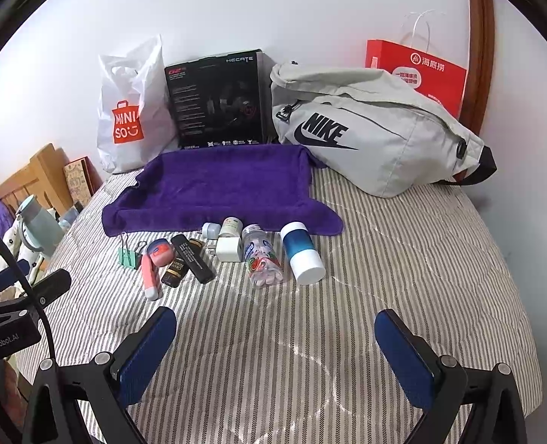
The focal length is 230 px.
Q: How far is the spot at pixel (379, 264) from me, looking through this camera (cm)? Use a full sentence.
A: The camera sees the spot at pixel (379, 264) at a depth of 28.0 centimeters.
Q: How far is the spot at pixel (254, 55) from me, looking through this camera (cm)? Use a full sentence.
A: The camera is separated from the spot at pixel (254, 55) by 38.5 centimeters.
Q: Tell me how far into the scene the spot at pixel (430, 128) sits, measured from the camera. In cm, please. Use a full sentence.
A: From the viewpoint of this photo, the spot at pixel (430, 128) is 26.6 centimeters away.
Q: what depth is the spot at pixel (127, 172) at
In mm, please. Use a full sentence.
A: The distance between the lens and the spot at pixel (127, 172) is 526 millimeters.
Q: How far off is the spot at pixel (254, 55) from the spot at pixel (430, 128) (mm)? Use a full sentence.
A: The actual distance between the spot at pixel (430, 128) and the spot at pixel (254, 55) is close to 353 millimeters.
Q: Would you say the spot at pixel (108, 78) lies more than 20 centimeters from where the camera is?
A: yes
